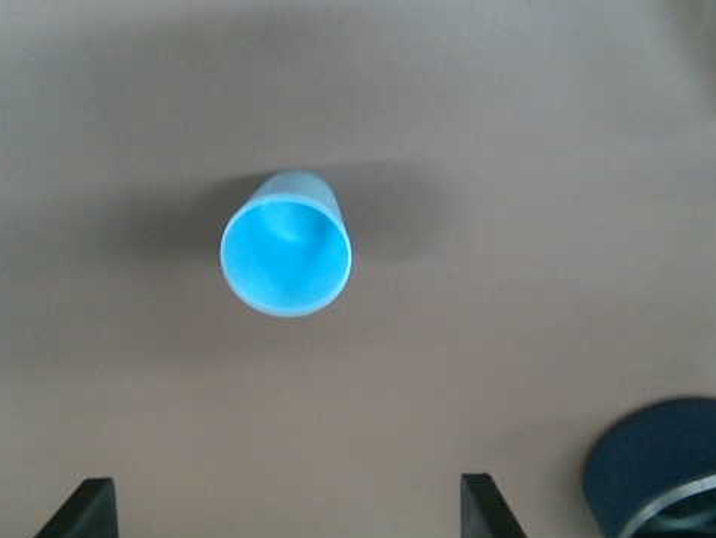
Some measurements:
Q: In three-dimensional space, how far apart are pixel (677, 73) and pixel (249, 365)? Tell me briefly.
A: Around 14.6 in, point to point.
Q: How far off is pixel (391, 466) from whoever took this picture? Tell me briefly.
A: 20.8 in, roughly.
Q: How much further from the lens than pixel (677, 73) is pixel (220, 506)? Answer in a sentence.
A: That's about 6.8 in.
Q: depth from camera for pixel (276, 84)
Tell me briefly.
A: Approximately 14.9 in.
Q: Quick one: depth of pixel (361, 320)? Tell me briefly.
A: Around 18.1 in.
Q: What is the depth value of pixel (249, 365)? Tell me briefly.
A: 18.8 in from the camera.
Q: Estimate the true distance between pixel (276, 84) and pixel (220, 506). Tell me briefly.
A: About 15.5 in.
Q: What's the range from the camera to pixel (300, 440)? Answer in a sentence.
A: It's roughly 20.2 in from the lens.
